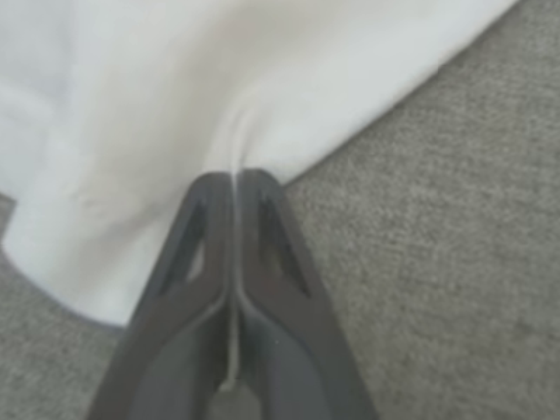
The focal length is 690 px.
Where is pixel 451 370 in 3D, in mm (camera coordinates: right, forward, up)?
(22, 90, -21)

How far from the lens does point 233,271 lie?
0.084m

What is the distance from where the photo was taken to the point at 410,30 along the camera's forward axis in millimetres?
111

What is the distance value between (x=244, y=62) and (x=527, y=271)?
0.052m

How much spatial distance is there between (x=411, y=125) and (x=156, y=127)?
40 millimetres

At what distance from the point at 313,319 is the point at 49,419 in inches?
1.81

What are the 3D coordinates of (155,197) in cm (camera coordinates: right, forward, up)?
(-1.8, 10.0, 0.2)

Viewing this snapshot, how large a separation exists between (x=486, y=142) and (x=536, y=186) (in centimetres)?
1.0

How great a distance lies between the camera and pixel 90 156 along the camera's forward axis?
96 mm

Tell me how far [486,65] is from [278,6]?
3.6 cm

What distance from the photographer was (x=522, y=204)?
9.9cm

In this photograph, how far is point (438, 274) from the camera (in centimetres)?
9.6

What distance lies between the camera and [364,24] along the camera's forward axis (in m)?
0.112

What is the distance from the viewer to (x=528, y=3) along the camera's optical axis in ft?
0.380

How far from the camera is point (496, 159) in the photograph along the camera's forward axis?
0.103 metres

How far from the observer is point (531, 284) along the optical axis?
93 millimetres

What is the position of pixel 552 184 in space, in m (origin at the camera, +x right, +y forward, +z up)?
(0.040, 0.099, 0.004)
